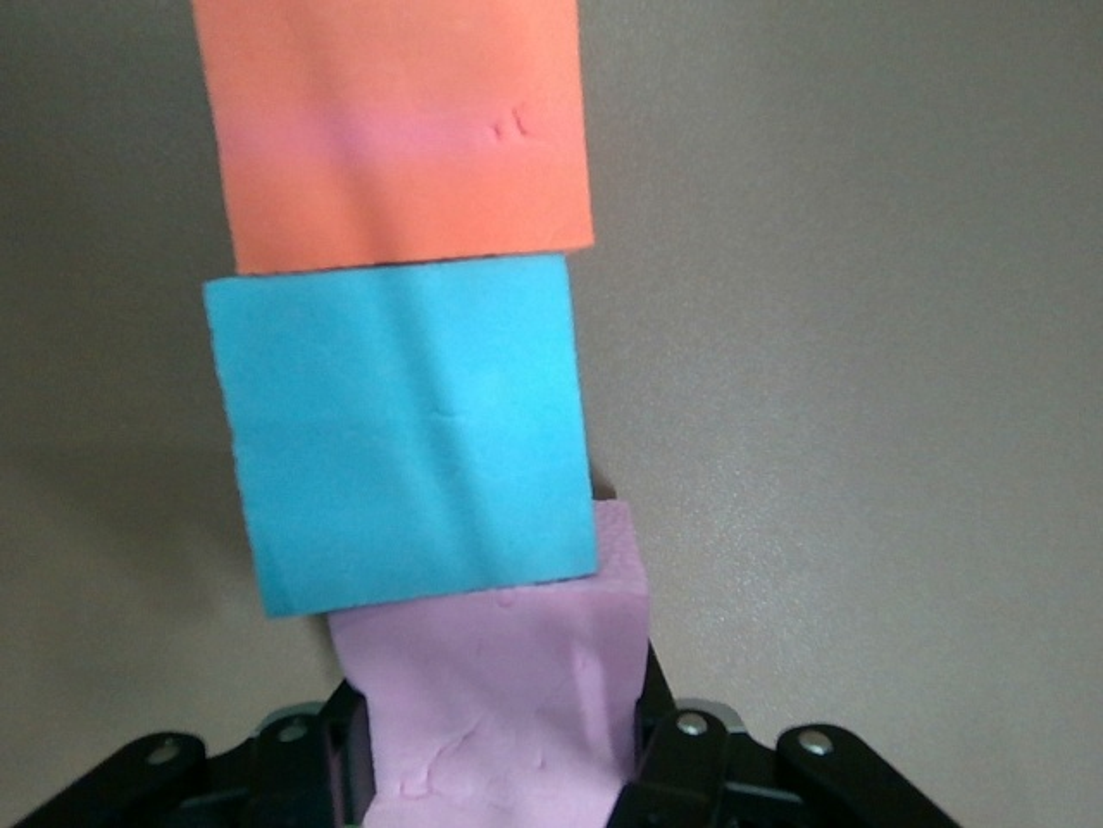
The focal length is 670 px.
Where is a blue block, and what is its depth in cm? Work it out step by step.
Location: (404, 406)
Edges: (235, 449), (581, 412)
Apparent size = sqrt((581 - 235)^2 + (449 - 412)^2) = 348 px
Actual size ≈ 5.7 cm
Distance = focal length * actual size / apparent size = 670 * 5.7 / 348 = 11.0 cm
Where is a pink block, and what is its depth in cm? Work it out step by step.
Location: (504, 690)
Edges: (370, 704), (645, 657)
Apparent size = sqrt((645 - 370)^2 + (704 - 657)^2) = 279 px
Actual size ≈ 5.0 cm
Distance = focal length * actual size / apparent size = 670 * 5.0 / 279 = 12.0 cm
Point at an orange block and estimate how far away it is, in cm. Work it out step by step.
Location: (392, 130)
Edges: (218, 137), (581, 112)
Apparent size = sqrt((581 - 218)^2 + (137 - 112)^2) = 364 px
Actual size ≈ 5.9 cm
Distance = focal length * actual size / apparent size = 670 * 5.9 / 364 = 10.9 cm
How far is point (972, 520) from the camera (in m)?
0.191
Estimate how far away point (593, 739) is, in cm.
12.2
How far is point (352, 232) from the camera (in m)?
0.111
